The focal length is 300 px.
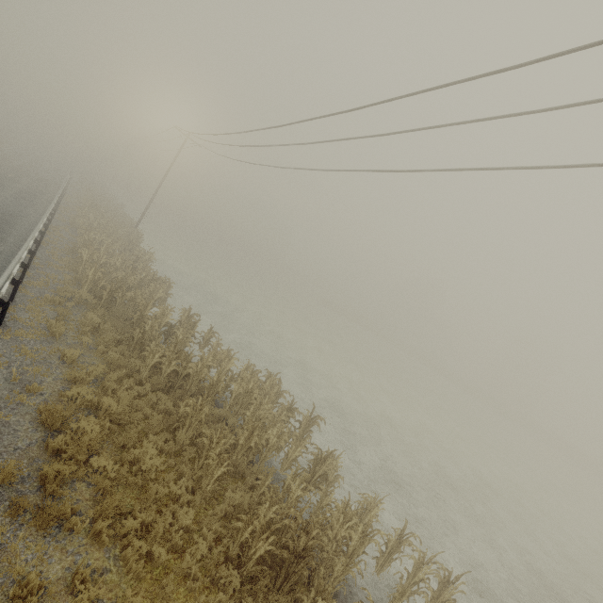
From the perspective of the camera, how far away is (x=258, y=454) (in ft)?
36.0

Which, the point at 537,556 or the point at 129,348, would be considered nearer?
the point at 129,348

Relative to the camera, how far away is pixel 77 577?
16.4 feet

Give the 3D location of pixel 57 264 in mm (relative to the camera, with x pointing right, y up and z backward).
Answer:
(-13406, 2041, -16531)

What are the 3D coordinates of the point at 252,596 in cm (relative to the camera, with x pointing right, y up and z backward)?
(-102, -621, -634)

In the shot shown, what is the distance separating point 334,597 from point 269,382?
7402mm

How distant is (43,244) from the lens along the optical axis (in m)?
17.9

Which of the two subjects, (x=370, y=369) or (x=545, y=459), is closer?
(x=370, y=369)

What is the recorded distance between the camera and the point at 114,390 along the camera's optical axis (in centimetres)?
994

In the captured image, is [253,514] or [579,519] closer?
[253,514]

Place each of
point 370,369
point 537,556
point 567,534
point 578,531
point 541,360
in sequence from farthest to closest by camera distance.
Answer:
1. point 541,360
2. point 370,369
3. point 578,531
4. point 567,534
5. point 537,556

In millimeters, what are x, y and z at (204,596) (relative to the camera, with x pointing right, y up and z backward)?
(-1953, -5974, -6098)

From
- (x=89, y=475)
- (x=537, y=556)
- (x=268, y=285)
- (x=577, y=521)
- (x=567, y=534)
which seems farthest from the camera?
(x=268, y=285)

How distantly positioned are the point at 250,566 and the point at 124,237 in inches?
1078

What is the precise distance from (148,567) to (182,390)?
5.68 m

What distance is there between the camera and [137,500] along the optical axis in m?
6.61

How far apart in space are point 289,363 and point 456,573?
1413 centimetres

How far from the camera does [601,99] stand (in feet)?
16.5

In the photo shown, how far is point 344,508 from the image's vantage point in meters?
8.18

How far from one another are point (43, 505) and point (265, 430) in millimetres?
5845
